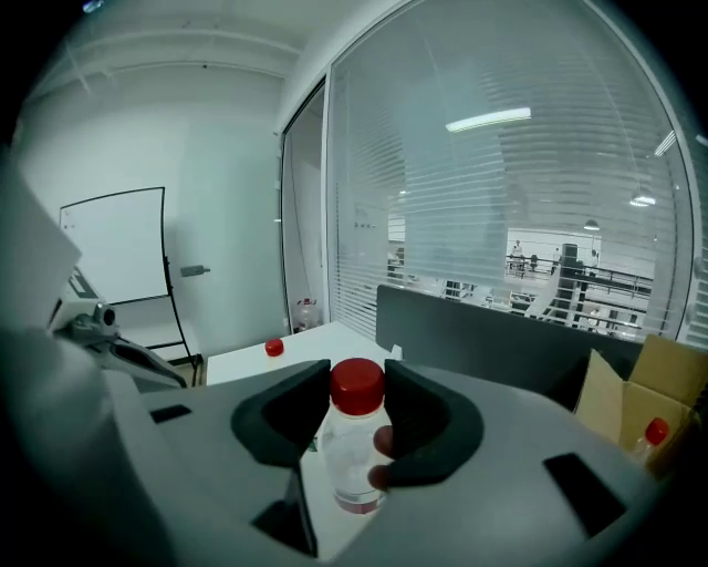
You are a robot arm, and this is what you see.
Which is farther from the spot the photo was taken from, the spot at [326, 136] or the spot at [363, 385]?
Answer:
the spot at [326, 136]
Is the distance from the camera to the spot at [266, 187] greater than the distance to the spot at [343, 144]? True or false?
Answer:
true
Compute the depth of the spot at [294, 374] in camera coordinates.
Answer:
75 millimeters
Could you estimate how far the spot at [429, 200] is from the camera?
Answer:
461 millimeters
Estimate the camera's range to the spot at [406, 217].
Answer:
534 millimeters
